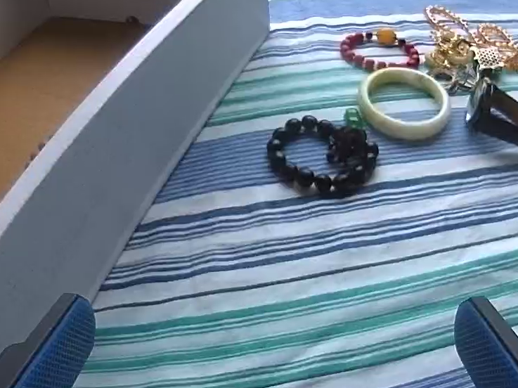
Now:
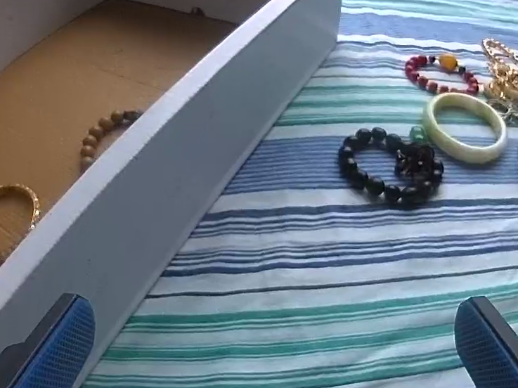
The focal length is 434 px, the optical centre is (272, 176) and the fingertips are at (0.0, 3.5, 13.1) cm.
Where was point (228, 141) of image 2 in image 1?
[153, 148]
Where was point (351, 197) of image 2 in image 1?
[282, 191]
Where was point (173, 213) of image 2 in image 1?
[104, 226]
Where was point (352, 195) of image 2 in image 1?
[282, 189]
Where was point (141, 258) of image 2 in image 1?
[78, 273]
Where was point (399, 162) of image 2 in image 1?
[330, 149]
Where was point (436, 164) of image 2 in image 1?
[369, 147]
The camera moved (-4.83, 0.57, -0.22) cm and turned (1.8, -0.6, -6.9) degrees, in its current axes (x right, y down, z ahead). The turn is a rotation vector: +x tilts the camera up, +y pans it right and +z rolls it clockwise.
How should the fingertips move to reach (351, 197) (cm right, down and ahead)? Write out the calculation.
In image 1: (282, 191)
Lens distortion: small
Corrected for the turn = (282, 191) rotated by (-1.8, 0.6, 6.9) degrees = (284, 206)
Shift in x = 284 - 351 = -67 px
Pixels from centre = 284 - 272 = 12 px
Depth = (focal length · move right - pixels from centre · move ahead) / shift = (434 · (-4.83) - 12 · (-0.22)) / (-67) = (-2096.22 - (-2.64)) / (-67) = -2093.58 / (-67) = 31.2 cm
Right of the camera = (x - centre x) · depth / focal length = (351 - 272) · 31.2 / 434 = 5.7 cm
Down from the camera = (y - centre y) · depth / focal length = (197 - 176) · 31.2 / 434 = 1.5 cm
From the fingertips = (right, down, depth) - fingertips = (5.7, 1.5, 31.2) - (0.0, 3.5, 13.1) = (5.7, -2.0, 18.1) cm
Between the fingers? no
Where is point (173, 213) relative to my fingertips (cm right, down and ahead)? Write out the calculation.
In image 1: (104, 226)
Lens distortion: too large to triangulate
Estimated depth ≈ 24.8 cm
Right of the camera ≈ -5.8 cm
Down from the camera ≈ 2.2 cm
From the fingertips = (right, down, depth) - fingertips = (-5.8, 2.2, 24.8) - (0.0, 3.5, 13.1) = (-5.8, -1.3, 11.7) cm
Between the fingers? no
